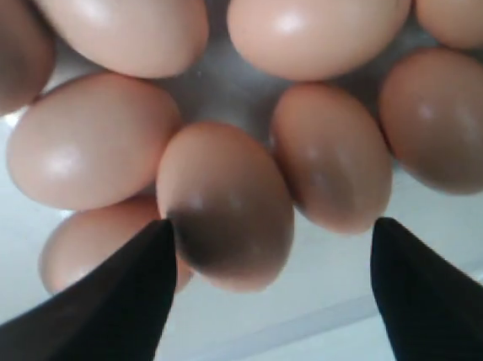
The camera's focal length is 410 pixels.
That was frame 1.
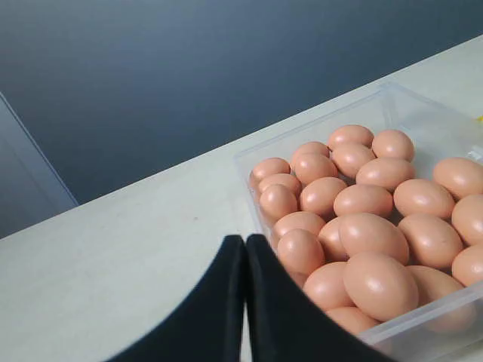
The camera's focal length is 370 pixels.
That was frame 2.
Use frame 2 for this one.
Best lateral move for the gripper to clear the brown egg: left.
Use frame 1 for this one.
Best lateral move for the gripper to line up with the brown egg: right.
